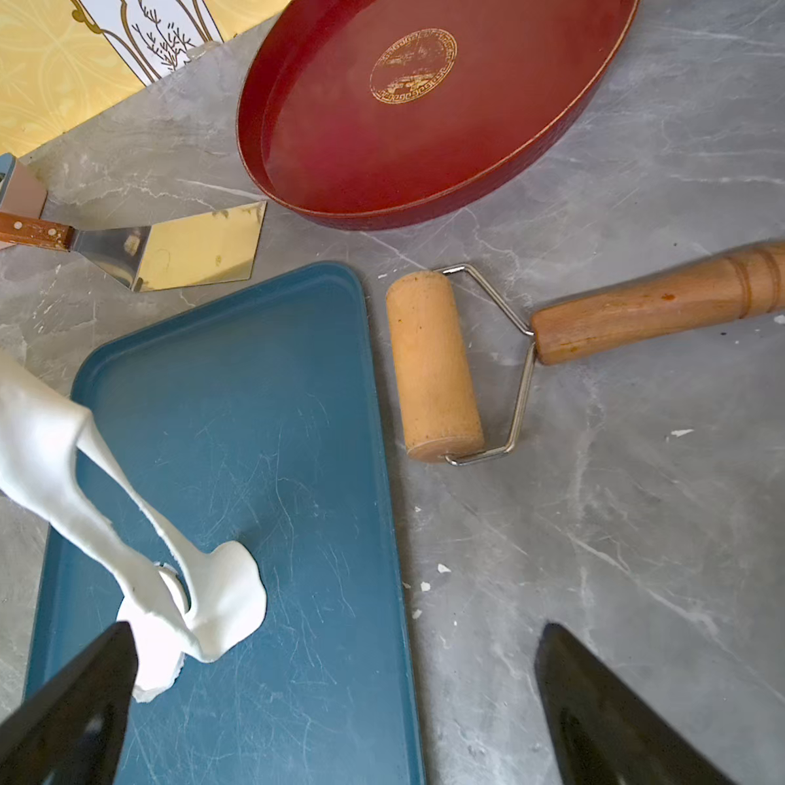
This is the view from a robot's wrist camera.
Is the wooden roller at [761, 279] positioned less than 120 millimetres from the arm's fingertips?
No.
